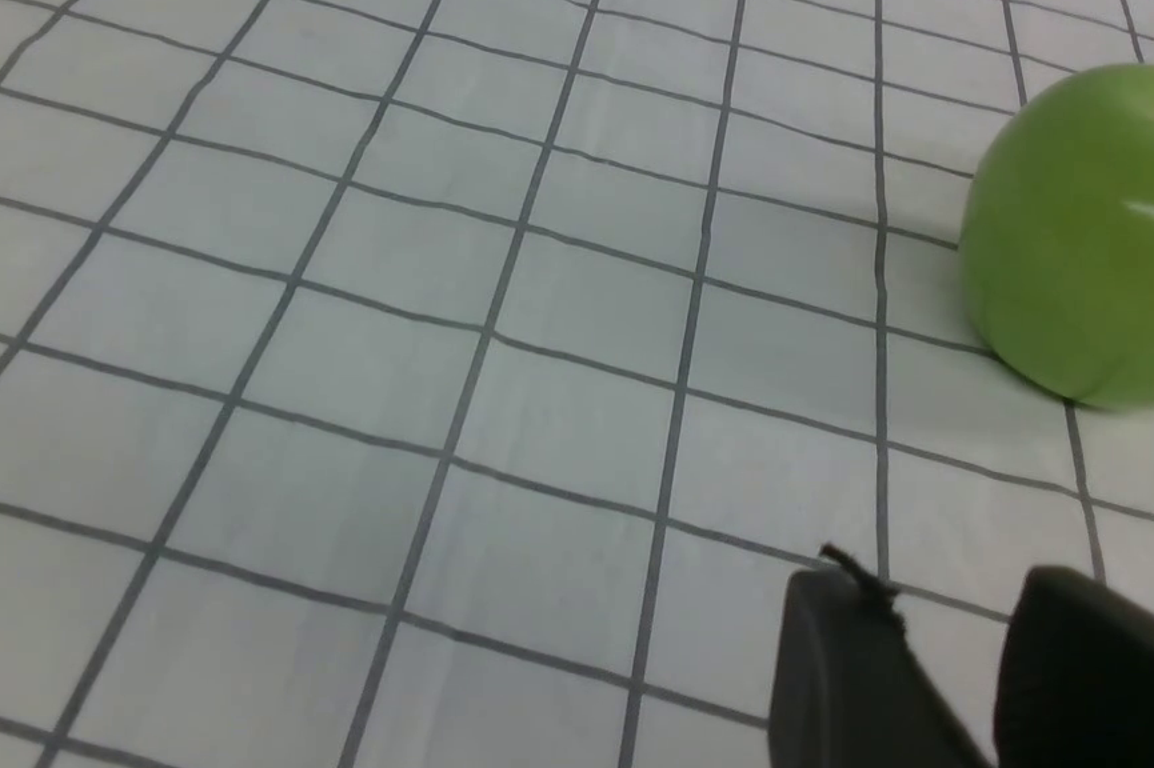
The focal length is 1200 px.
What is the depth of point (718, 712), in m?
0.22
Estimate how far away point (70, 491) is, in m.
0.23
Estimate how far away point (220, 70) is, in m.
0.33
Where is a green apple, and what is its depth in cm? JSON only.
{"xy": [1138, 254], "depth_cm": 26.4}
